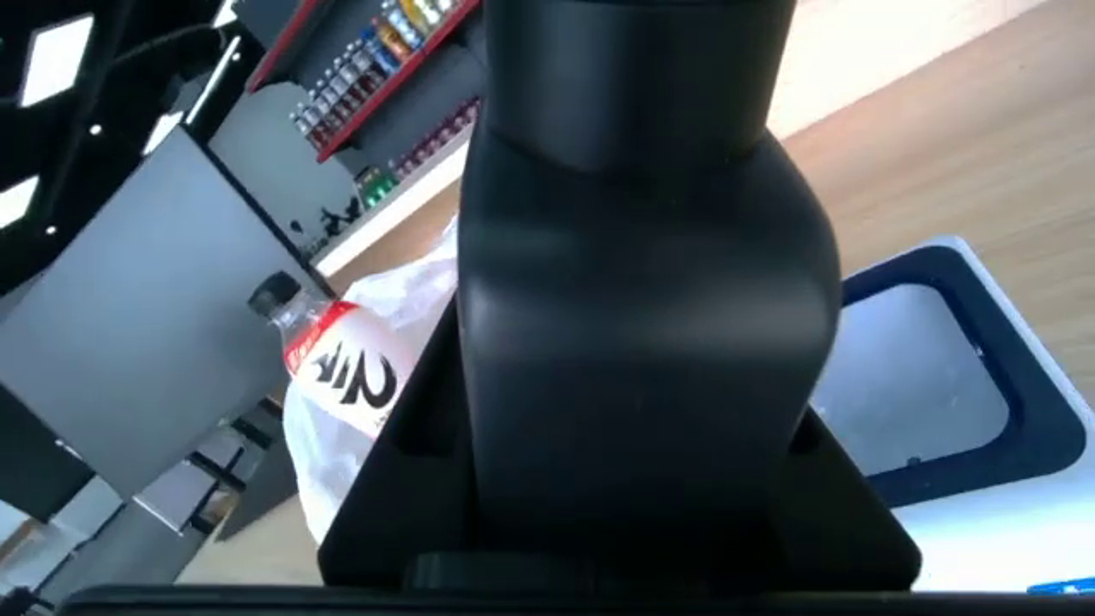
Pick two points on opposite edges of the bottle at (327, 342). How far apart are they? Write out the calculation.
Real size ~ 6.1 cm
Edges: (300, 389), (352, 303)
Apparent size = sqrt((352 - 300)**2 + (389 - 303)**2) = 100 px
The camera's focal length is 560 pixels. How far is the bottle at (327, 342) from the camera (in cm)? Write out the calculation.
Distance = focal length * real size / apparent size = 560 * 6.1 / 100 = 34.2 cm
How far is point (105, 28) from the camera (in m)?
3.212
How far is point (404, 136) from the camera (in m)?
2.156
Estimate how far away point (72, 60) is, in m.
3.165
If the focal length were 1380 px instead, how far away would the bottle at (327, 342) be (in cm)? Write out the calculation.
Distance = focal length * real size / apparent size = 1380 * 6.1 / 100 = 84.2 cm
